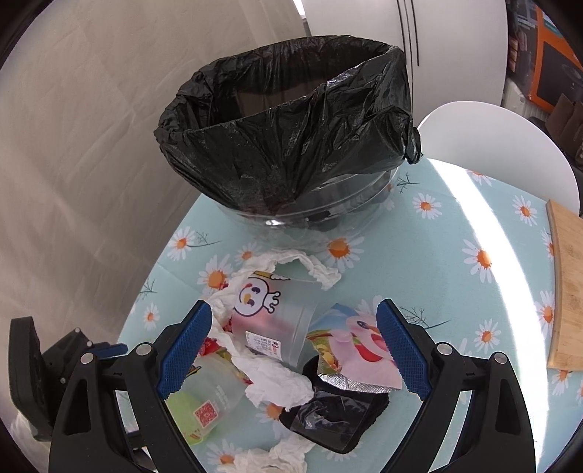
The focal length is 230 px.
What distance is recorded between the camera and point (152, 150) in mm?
455

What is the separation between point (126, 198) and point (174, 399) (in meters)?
0.480

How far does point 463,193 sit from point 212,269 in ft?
1.198

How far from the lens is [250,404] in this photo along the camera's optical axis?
19.0 cm

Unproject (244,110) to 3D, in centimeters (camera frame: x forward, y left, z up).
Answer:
(28.9, 6.8, 18.3)

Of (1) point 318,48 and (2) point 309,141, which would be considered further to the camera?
(1) point 318,48

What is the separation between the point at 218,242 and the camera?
1.038 feet

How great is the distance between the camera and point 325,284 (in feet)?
0.731

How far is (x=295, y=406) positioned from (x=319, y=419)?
0.022m

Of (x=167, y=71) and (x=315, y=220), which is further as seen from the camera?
(x=167, y=71)

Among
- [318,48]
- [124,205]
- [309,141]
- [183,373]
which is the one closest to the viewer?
[183,373]

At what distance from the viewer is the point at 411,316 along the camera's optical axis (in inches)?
7.70

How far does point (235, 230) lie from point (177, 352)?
25.6 cm

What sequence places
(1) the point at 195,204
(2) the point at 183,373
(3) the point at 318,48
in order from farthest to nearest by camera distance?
1. (1) the point at 195,204
2. (3) the point at 318,48
3. (2) the point at 183,373

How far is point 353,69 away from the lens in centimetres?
9.6

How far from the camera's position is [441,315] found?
18.5 cm

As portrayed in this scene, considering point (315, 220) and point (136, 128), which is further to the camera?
point (136, 128)

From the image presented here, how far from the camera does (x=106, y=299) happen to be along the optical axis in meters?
0.415

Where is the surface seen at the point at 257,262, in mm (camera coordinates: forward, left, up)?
(234, 35, -27)

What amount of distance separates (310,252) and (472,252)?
0.661 feet

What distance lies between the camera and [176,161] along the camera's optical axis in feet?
0.507

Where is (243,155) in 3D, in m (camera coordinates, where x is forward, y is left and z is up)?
(0.130, 0.029, 0.050)

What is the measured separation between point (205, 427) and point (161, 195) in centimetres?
54.6
